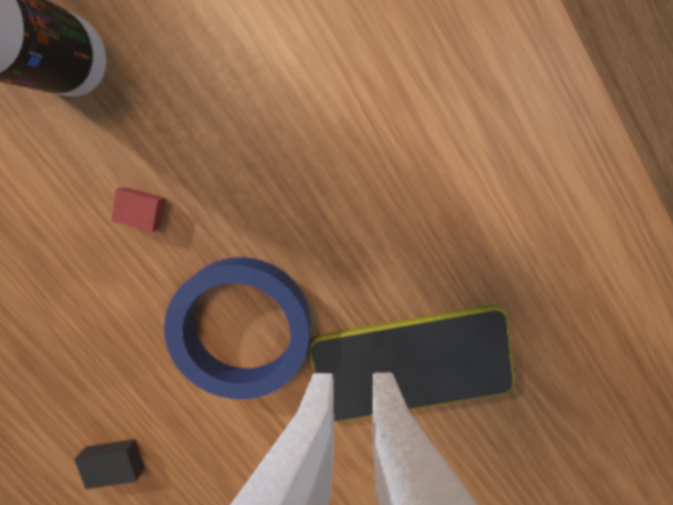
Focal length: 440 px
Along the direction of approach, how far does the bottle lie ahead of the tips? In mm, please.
Around 123 millimetres to go.
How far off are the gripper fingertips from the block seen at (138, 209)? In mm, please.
About 243 millimetres straight-line.
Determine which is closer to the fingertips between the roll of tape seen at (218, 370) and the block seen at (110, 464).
closer: the roll of tape
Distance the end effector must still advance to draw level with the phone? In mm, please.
About 203 millimetres along the axis.
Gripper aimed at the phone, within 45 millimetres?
No
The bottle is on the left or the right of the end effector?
The answer is left.
